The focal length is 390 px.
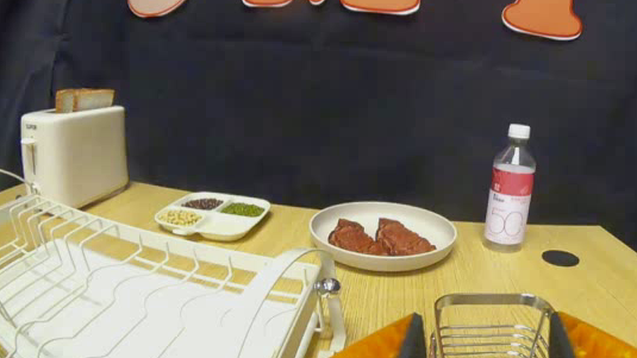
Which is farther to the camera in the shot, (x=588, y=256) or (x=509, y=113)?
(x=509, y=113)

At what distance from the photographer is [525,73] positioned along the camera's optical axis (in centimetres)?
56.3

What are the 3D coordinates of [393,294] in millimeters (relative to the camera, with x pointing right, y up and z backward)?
(69, -135, -379)

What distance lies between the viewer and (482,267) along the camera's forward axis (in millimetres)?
429

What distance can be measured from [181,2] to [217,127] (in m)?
0.318

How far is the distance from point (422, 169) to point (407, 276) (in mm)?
280

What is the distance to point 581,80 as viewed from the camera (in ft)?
1.760

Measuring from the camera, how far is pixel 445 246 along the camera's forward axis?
0.447 metres

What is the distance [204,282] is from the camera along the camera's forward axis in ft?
1.269

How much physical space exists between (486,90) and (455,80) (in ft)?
0.187

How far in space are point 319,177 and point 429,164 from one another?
0.195 meters

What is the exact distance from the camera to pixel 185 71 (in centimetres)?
73.6

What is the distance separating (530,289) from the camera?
0.357m

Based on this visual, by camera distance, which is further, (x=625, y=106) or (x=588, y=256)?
(x=625, y=106)

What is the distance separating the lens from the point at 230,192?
0.754 meters

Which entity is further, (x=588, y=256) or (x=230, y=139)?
(x=230, y=139)

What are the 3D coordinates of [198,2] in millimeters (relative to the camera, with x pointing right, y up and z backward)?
(-285, 386, -704)

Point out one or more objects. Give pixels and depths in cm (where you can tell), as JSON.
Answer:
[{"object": "water bottle", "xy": [511, 203]}, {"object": "plate", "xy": [383, 238], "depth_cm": 50.8}, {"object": "white toaster", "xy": [74, 154]}, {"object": "white dish rack", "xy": [116, 313]}]
